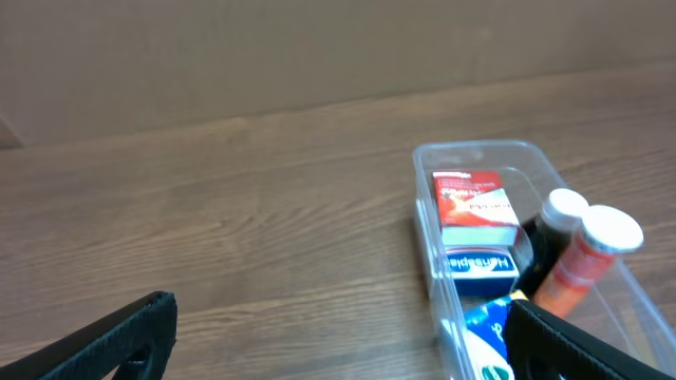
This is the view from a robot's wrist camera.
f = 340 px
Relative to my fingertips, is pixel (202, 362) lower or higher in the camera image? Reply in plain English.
Pixel (202, 362) is lower in the camera image.
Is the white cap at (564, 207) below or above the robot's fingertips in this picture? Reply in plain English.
The white cap at (564, 207) appears above the robot's fingertips in the picture.
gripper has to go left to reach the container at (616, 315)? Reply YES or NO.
NO
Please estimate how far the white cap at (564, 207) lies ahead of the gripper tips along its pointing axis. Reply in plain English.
6.7 inches.
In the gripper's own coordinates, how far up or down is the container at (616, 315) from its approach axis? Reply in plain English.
Move the gripper 5.2 inches down.
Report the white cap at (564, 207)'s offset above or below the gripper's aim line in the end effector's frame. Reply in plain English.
It's 2.4 inches down in the gripper's frame.
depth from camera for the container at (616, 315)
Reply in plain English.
10.5 inches, roughly.
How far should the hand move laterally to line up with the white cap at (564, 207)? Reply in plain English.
Close to 7.1 inches to the right.
